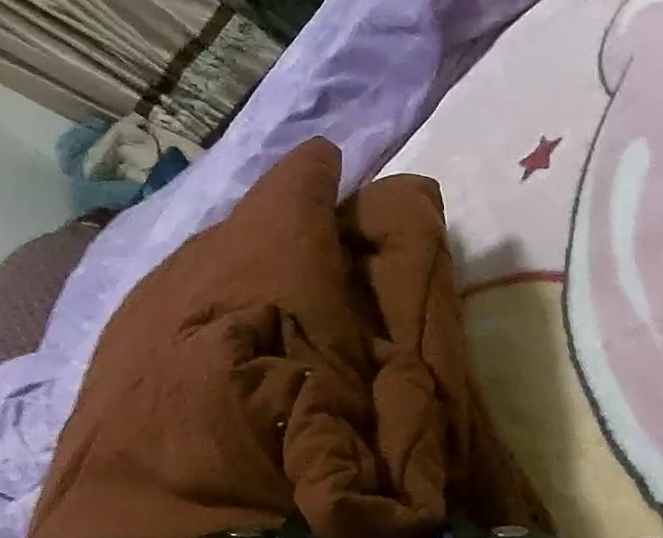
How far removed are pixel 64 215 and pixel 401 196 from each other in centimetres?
257.1

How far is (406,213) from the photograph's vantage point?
0.22m

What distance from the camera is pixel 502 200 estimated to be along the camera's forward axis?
30.0cm

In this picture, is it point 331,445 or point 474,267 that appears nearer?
point 331,445

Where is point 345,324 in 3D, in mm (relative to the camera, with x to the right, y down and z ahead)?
(4, 16, 184)

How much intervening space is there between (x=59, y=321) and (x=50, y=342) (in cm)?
8.0

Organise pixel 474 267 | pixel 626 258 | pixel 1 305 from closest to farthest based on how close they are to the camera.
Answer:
pixel 626 258, pixel 474 267, pixel 1 305

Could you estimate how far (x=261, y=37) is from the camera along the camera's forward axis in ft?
7.45

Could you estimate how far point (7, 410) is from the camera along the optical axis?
1.02 meters

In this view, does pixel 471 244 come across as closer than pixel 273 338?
No

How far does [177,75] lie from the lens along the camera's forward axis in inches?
90.52

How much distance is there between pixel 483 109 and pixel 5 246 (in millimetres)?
2304

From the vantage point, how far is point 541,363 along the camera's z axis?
0.22m

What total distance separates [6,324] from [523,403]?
1.81 metres

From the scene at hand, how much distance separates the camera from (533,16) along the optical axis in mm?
405

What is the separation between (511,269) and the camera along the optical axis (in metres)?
0.26

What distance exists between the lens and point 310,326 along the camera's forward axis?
0.18 meters

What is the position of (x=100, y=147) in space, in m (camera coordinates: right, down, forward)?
(-0.924, -0.504, 2.468)

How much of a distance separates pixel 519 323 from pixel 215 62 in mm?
2240

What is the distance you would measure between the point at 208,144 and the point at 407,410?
2312mm

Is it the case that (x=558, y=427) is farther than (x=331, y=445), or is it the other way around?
(x=558, y=427)

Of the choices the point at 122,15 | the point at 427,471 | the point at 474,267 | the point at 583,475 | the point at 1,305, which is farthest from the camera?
the point at 122,15

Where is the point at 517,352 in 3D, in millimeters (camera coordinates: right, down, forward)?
(68, 30, 230)
